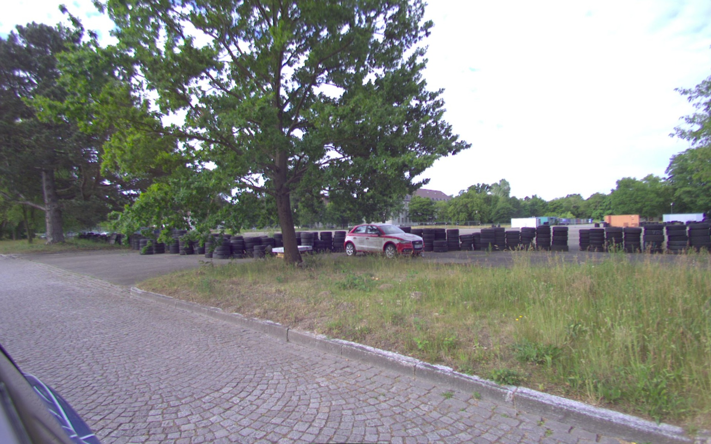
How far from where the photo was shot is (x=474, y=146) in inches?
382

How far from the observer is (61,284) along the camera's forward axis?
1105 centimetres

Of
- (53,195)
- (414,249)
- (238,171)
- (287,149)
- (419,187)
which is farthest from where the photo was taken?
(53,195)

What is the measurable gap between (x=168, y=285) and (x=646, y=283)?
360 inches

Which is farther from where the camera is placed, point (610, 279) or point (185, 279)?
point (185, 279)

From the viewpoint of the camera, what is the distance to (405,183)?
337 inches

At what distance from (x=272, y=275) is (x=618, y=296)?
23.1ft

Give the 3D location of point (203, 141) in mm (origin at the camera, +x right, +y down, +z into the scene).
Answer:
(-4668, -2441, 11730)

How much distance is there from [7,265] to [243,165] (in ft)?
56.4

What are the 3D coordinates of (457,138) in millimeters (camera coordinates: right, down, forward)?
(2749, -2047, 9450)

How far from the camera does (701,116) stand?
6825 mm

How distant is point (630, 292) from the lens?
4.74 meters

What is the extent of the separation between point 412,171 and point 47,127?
2924 cm

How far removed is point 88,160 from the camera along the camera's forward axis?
23056 mm

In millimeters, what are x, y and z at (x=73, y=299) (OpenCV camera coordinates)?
(-6223, 1733, 8317)

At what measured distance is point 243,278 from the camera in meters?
9.07

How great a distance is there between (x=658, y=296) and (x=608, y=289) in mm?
537

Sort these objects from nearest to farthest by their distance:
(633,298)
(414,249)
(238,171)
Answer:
(633,298)
(238,171)
(414,249)

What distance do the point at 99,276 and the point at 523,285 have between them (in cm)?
1293

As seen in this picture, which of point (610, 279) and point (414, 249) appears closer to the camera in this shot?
point (610, 279)

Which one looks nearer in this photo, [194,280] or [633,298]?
[633,298]

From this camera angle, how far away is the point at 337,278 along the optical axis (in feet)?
28.0

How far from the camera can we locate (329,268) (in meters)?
10.7
